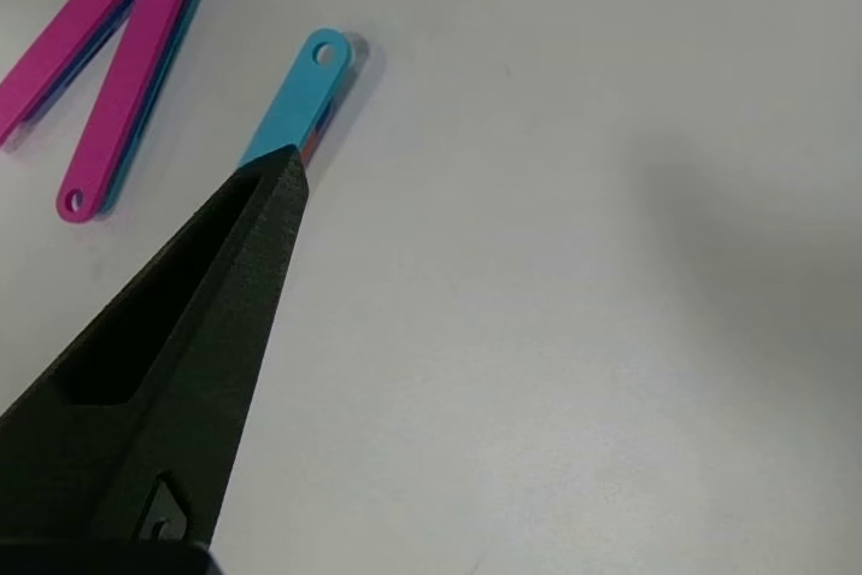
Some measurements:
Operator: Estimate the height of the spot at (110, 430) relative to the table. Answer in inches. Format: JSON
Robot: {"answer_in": 8}
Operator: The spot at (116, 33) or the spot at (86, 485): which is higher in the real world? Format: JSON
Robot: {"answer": "spot at (86, 485)"}
